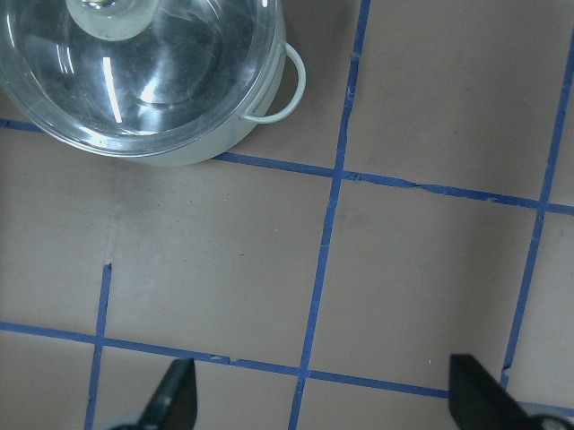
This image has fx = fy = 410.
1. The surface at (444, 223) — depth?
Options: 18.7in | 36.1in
18.7in
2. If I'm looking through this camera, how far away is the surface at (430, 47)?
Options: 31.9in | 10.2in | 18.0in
18.0in
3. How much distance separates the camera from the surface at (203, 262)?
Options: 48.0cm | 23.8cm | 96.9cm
48.0cm
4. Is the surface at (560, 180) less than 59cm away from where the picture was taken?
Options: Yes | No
Yes
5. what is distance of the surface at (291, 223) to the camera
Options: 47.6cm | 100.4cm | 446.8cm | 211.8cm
47.6cm
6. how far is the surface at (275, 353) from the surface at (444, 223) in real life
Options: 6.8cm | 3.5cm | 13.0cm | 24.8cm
24.8cm
